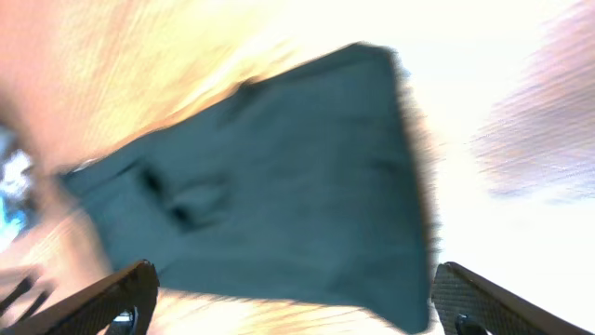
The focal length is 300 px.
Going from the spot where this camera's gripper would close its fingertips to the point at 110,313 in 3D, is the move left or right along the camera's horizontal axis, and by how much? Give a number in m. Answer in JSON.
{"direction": "left", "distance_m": 0.044}

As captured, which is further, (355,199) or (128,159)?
(128,159)

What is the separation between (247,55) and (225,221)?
0.488 feet

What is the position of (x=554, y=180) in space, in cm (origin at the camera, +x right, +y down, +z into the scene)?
(12.9, 0.7, 14.8)

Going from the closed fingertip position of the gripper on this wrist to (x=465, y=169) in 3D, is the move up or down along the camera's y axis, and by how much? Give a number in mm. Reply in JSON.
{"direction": "up", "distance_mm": 33}

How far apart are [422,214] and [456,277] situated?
0.110 metres

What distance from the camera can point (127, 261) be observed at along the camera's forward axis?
390 millimetres

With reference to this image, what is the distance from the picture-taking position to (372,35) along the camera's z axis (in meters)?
0.167

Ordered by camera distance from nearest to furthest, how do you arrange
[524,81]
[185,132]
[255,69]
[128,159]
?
1. [524,81]
2. [255,69]
3. [185,132]
4. [128,159]

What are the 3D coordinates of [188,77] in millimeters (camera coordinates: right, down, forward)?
(-88, -73, 249)

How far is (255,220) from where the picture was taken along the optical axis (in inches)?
10.34

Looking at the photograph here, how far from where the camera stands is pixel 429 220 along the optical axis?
0.187m

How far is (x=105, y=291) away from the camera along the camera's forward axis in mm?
70

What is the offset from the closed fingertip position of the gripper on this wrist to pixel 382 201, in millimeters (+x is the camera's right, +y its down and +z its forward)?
(57, -12, 100)

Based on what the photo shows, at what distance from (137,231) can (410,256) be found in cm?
30.1

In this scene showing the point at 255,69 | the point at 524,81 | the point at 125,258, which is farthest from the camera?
the point at 125,258

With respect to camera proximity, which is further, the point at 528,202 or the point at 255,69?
the point at 255,69

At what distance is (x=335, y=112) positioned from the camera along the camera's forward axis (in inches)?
7.57

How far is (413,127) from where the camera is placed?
173 millimetres

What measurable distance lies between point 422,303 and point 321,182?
0.361ft

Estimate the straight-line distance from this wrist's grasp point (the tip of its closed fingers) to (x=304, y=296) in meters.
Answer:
0.193

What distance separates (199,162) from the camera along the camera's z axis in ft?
0.891

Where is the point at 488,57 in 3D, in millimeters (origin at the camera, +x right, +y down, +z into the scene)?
(94, -53, 145)

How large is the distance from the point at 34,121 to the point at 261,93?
1.360ft

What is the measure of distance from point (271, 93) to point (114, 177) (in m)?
0.231

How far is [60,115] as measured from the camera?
0.386 metres

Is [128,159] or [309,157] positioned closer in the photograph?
[309,157]
